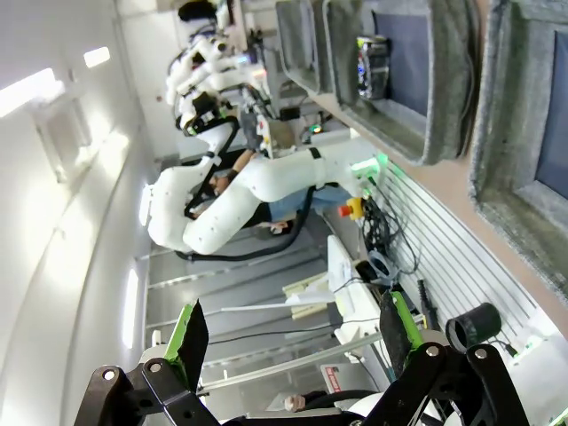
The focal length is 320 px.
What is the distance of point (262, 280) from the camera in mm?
4128

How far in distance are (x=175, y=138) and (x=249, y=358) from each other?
4.627 metres

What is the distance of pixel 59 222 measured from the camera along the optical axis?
7.904 ft

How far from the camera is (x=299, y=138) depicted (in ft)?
8.892

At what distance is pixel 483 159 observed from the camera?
274mm

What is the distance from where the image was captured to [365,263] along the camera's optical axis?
3.881ft

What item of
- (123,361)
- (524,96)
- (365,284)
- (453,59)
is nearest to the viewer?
(524,96)

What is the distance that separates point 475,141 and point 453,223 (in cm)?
44.9

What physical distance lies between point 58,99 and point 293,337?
144.62 inches

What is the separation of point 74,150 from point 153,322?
2.175 metres

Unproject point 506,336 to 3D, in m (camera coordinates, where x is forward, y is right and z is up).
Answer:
(0.524, 0.461, -0.238)

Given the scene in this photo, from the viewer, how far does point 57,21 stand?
265.6 centimetres

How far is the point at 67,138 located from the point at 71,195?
2.171 feet

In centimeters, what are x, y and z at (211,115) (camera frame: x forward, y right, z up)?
(90.1, -20.6, 30.8)

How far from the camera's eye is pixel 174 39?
5.183 metres

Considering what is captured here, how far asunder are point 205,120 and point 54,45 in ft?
11.116

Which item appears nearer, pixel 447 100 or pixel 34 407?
pixel 447 100

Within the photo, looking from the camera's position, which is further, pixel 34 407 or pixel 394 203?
pixel 34 407

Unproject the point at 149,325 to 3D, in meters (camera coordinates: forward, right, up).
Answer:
(3.492, -1.569, -1.232)

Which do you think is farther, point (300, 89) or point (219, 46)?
point (300, 89)

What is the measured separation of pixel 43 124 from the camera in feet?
7.758

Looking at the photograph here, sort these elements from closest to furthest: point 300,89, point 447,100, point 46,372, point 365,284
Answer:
point 447,100 < point 365,284 < point 46,372 < point 300,89

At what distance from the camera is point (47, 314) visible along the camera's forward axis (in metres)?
1.855
